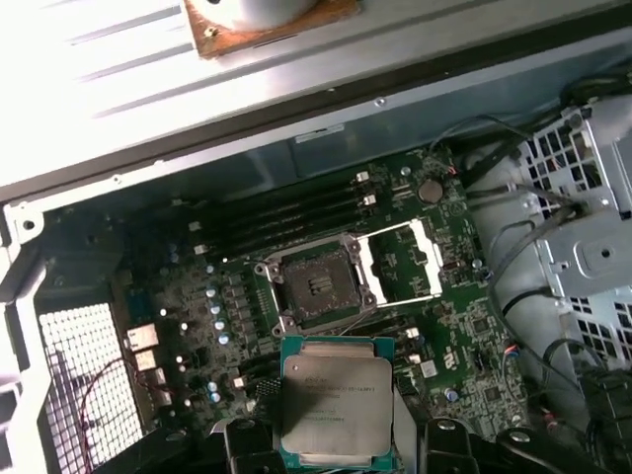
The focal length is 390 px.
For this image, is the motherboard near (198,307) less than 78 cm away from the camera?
Yes
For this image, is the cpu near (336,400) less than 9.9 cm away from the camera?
No
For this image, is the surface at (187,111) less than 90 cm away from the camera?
Yes
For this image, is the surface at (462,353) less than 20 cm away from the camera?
No
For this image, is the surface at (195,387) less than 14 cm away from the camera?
No
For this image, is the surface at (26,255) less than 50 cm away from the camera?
Yes
